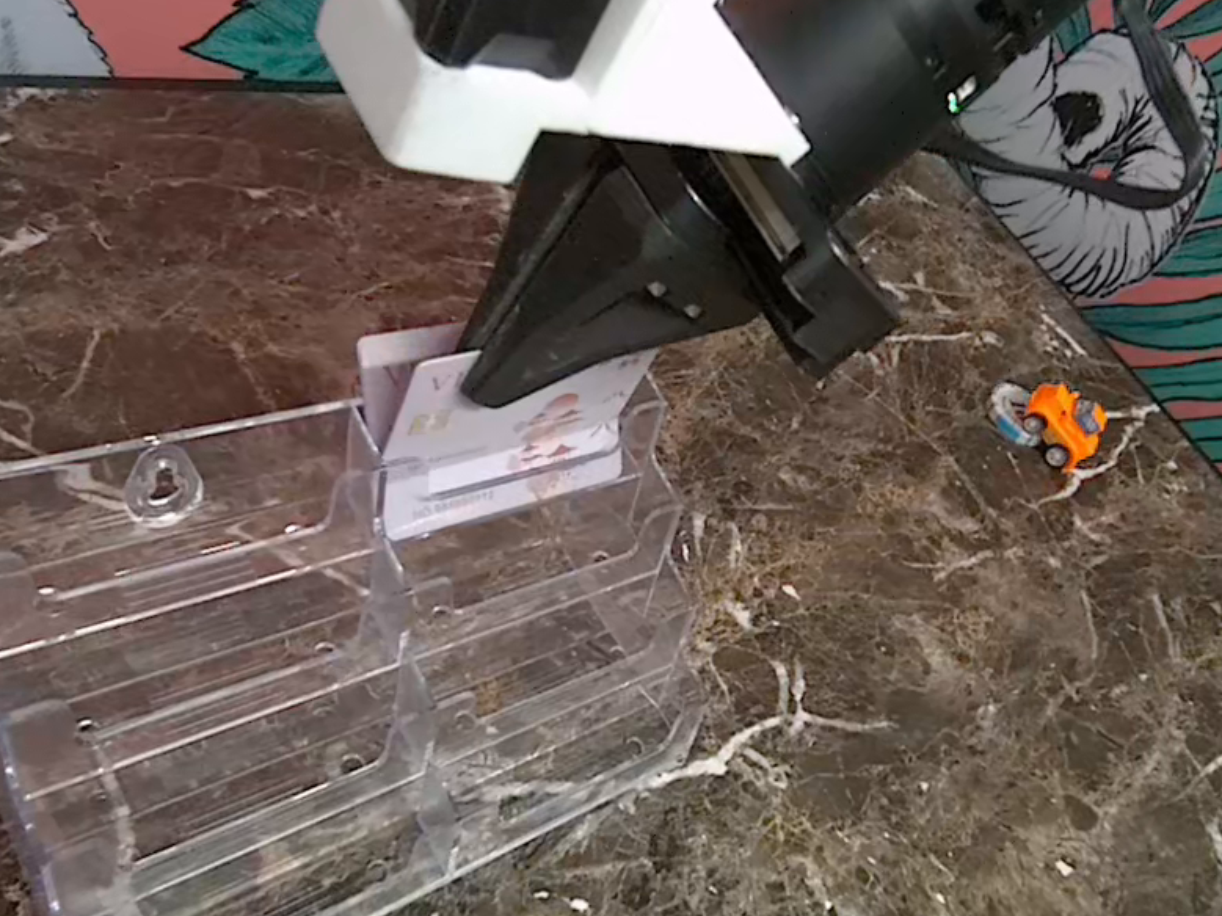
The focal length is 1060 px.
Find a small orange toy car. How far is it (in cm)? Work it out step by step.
Position in the image: (1051, 421)
Edges: (1000, 387), (1096, 450)
Apparent span = √((1096 - 1000)² + (450 - 387)²) = 115 px
Physical span ≈ 6.6 cm
Depth = focal length · physical span / apparent span = 1060 · 6.6 / 115 = 60.8 cm
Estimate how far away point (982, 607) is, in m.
0.513
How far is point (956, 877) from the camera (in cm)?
41.5
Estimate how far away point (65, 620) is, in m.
0.257
